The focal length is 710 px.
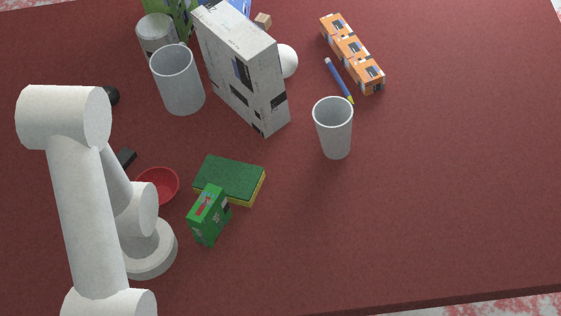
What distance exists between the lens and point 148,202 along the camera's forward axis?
1.073 m

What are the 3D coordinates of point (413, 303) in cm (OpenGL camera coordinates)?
(20.3, -22.1, -109.0)

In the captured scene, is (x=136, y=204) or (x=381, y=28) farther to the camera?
(x=381, y=28)

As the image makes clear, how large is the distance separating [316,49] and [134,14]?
421 mm

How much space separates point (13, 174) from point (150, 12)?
0.404 m

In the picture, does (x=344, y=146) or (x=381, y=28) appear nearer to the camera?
(x=344, y=146)

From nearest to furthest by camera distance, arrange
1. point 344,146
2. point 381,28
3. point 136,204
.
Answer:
point 136,204
point 344,146
point 381,28

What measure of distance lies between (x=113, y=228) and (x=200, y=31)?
19.17 inches

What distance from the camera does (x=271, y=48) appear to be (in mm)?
1162

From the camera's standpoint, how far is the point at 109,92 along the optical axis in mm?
1371

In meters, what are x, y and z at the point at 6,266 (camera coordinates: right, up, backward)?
(-0.467, -0.185, -1.217)

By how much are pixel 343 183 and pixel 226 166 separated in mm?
207

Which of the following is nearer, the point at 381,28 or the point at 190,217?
the point at 190,217

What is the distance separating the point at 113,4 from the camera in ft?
5.187

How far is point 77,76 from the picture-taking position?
1465 mm

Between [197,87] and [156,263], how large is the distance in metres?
0.360

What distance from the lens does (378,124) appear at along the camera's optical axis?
1.295 meters

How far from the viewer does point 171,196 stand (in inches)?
49.39

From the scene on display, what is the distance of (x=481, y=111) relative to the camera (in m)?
1.282

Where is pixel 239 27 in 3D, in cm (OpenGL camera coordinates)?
(-6.9, 21.6, -118.8)

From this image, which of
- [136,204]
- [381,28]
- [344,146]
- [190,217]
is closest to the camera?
[136,204]

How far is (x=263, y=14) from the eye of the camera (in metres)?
1.465

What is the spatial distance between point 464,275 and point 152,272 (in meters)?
0.492
